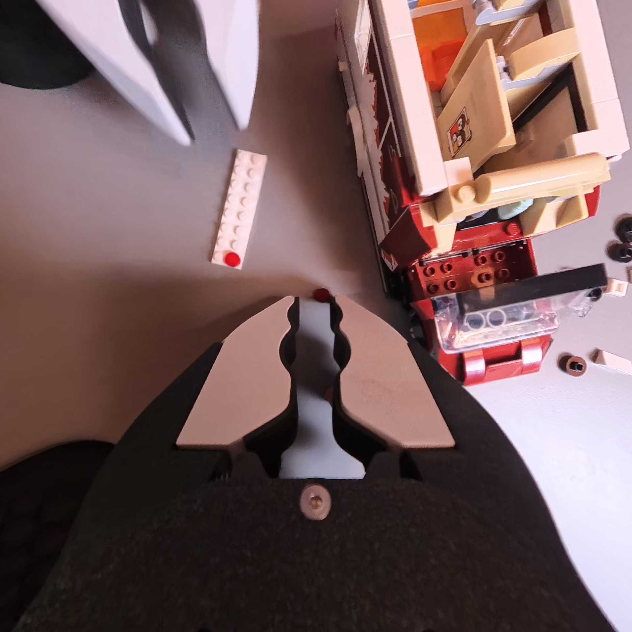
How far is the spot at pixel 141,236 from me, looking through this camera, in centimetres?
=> 14.8
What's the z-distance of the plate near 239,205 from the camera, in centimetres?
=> 14.7
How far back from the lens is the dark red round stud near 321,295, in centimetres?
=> 14.4
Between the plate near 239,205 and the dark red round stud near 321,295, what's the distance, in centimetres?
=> 6.8
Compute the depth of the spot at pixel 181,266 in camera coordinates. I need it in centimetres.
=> 14.8
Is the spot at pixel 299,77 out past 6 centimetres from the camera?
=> Yes
